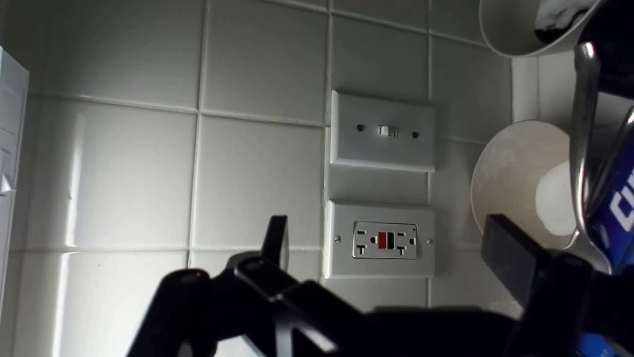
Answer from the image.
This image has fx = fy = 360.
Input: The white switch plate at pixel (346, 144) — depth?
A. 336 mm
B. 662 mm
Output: A
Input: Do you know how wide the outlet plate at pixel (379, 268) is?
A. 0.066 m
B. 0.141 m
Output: A
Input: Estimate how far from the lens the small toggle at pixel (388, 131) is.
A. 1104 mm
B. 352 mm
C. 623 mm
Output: B
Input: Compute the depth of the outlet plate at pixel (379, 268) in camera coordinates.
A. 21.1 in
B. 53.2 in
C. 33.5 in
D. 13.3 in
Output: D
